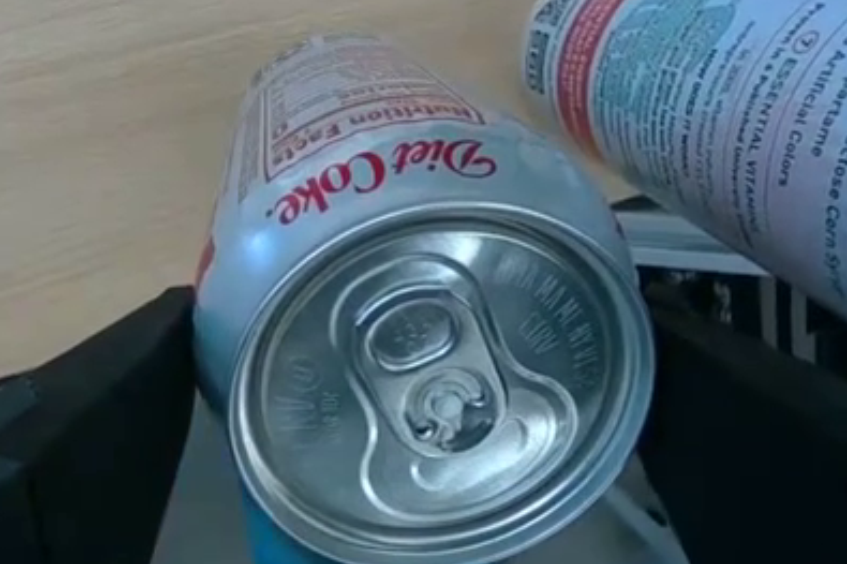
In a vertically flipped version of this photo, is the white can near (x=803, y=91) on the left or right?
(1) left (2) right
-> (2) right
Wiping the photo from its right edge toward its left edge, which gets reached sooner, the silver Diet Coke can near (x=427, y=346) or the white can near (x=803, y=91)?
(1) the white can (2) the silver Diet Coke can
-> (1) the white can
